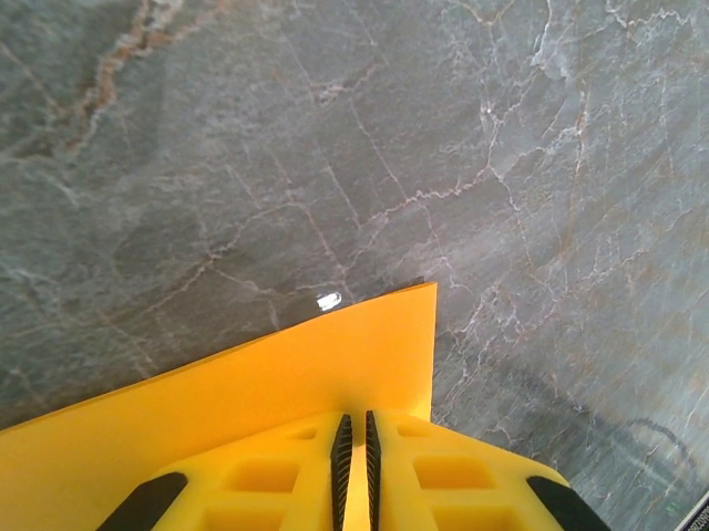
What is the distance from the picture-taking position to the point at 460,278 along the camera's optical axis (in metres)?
0.10

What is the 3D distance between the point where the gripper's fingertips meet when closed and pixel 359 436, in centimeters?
0.2

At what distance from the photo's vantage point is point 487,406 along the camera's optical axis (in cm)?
12.3

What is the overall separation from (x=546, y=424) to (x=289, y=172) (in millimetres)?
130

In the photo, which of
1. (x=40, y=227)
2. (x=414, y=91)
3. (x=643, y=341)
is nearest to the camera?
(x=40, y=227)

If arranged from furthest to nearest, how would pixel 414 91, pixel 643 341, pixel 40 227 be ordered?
pixel 643 341, pixel 414 91, pixel 40 227

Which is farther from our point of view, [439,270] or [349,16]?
[439,270]

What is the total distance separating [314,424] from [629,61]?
0.375 ft

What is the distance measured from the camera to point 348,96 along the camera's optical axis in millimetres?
69

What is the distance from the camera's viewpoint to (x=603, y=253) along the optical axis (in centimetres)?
13.1

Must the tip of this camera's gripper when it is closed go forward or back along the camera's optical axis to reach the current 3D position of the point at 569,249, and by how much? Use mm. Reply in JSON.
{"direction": "forward", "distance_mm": 26}

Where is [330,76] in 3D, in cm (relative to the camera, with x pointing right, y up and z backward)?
(-0.3, 2.9, -6.7)

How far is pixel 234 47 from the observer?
5.8cm

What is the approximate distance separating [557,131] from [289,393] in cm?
8.4

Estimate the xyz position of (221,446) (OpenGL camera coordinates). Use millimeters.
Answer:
(-22, -31, -74)

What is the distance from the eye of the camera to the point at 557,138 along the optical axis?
0.333ft

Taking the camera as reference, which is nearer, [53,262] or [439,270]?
[53,262]

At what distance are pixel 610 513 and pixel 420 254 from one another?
22.3cm

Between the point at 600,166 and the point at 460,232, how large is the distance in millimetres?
52

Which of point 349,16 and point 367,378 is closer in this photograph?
point 349,16

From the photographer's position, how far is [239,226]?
66 mm

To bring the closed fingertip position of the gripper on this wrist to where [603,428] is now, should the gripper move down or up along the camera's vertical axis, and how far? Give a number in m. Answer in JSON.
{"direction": "down", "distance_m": 0.032}

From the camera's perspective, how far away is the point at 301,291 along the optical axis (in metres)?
0.08

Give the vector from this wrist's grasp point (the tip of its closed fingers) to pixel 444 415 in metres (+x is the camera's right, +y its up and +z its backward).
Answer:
(0.023, -0.004, -0.019)

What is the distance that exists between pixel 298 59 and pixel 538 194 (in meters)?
0.07

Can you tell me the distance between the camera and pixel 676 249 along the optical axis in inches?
6.33

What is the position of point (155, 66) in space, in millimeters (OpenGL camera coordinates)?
(-24, 25, -54)
